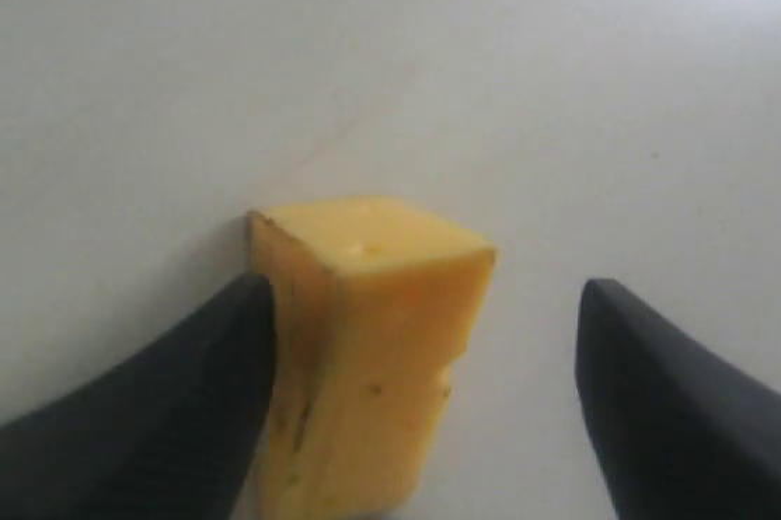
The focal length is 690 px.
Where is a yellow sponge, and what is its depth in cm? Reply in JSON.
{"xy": [372, 346], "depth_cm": 12.1}
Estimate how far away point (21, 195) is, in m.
0.134
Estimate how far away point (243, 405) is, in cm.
10.2
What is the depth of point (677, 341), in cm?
9.7
